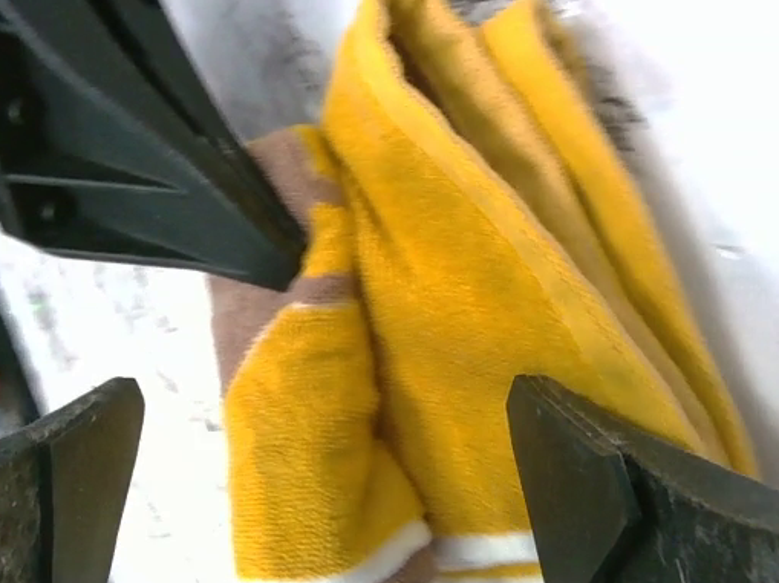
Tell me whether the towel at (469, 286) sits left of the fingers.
No.
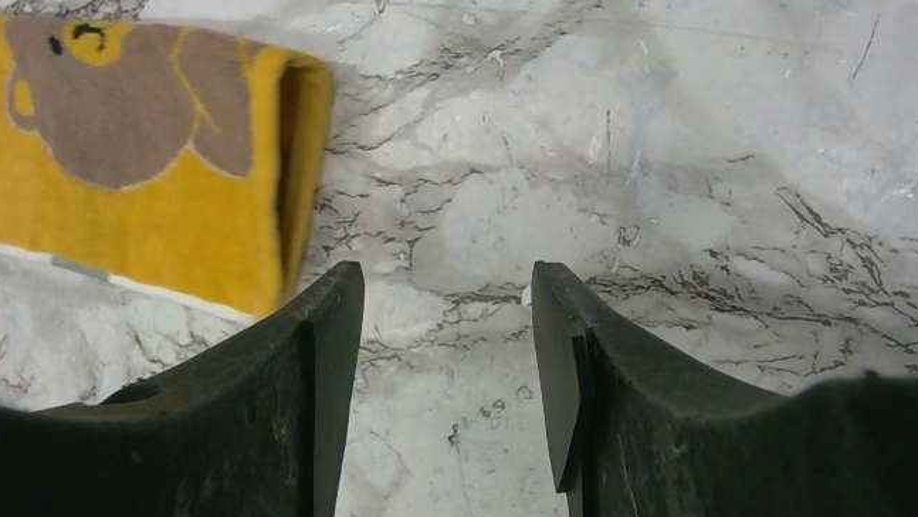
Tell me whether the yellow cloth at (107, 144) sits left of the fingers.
Yes.
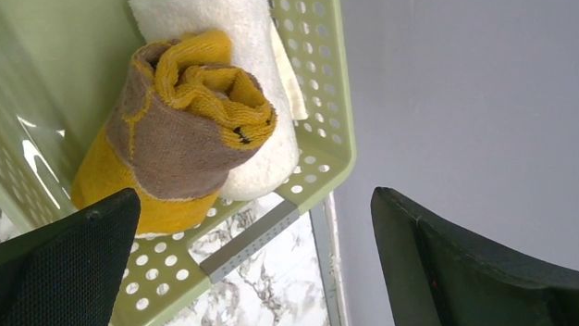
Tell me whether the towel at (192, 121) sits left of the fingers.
Yes.
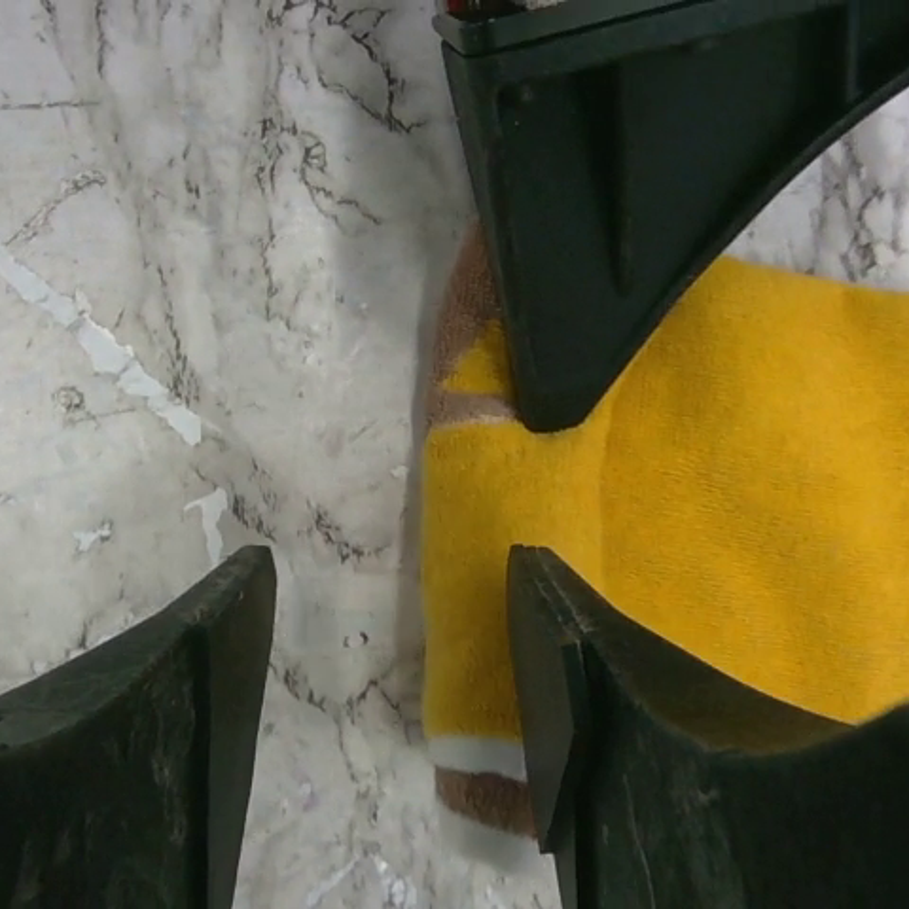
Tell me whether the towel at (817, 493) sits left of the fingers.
No.
